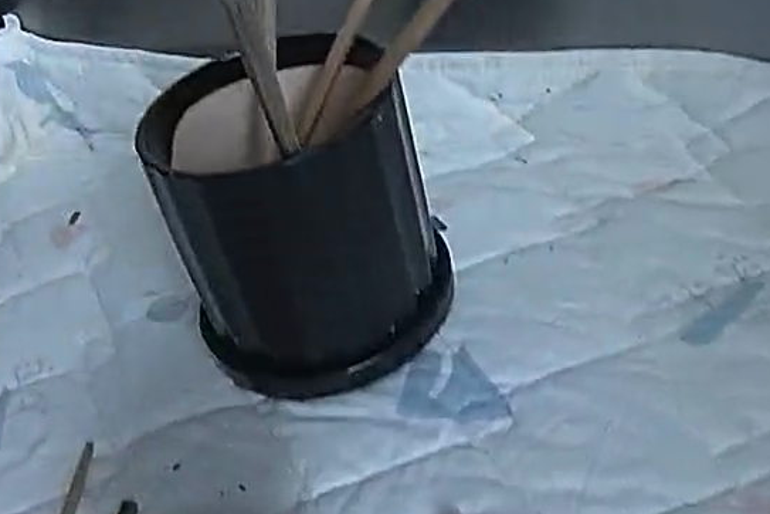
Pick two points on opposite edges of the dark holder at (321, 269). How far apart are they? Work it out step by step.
Physical size ≈ 9.7 cm
Opposite edges: (182, 258), (422, 179)
Size in the image = √((422 - 182)² + (258 - 179)²) = 253 px
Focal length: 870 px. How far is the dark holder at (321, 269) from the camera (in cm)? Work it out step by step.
Depth = focal length · physical size / size in the image = 870 · 9.7 / 253 = 33.4 cm
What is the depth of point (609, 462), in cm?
31.3
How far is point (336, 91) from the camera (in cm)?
34.4
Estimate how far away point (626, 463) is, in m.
0.312
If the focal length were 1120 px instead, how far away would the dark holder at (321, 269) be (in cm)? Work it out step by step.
Depth = focal length · physical size / size in the image = 1120 · 9.7 / 253 = 42.9 cm
